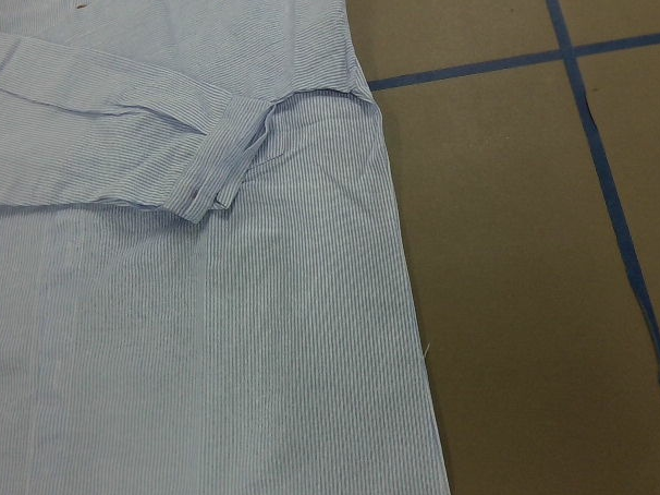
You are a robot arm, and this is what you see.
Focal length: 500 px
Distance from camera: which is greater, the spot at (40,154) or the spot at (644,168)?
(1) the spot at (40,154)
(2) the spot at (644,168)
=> (1) the spot at (40,154)
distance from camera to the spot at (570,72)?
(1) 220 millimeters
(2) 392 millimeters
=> (2) 392 millimeters
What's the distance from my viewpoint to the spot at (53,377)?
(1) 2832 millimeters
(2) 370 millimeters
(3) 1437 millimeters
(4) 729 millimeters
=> (2) 370 millimeters
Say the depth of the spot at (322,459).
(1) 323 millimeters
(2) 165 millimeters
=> (1) 323 millimeters
